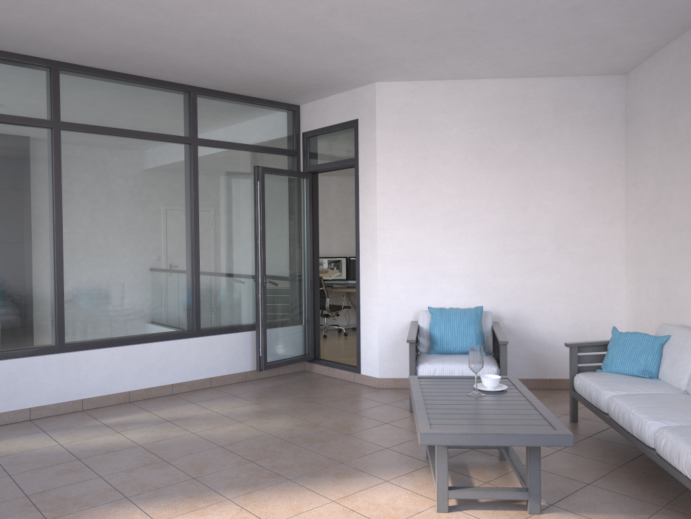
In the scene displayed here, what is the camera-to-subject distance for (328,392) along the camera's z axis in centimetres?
558

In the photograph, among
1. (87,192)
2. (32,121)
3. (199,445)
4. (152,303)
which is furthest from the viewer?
(152,303)

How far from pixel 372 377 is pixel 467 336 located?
1.13 m

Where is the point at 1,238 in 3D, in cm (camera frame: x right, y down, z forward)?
(-269, -17, 467)

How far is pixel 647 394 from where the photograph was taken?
12.1ft

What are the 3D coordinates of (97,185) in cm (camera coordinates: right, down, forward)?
(-214, -64, 515)

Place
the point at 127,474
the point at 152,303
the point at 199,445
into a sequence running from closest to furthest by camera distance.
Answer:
the point at 127,474, the point at 199,445, the point at 152,303

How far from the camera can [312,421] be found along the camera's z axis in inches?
183

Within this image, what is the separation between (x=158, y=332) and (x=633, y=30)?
4.63 meters

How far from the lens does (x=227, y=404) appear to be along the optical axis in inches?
204

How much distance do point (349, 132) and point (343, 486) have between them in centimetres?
364

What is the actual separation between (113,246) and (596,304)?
14.4 feet

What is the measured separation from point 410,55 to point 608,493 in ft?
11.4

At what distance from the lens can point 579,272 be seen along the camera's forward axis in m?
5.55

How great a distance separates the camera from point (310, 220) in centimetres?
640

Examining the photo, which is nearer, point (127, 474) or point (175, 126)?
point (127, 474)

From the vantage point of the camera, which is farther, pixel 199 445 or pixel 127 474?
pixel 199 445

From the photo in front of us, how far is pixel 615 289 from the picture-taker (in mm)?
5536

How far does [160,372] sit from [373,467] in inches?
103

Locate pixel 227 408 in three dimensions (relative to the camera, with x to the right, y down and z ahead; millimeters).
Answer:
(-1000, 1256, 5052)

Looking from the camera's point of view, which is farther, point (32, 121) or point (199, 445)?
point (32, 121)

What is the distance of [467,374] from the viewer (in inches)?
189

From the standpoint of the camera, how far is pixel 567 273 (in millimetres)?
5561
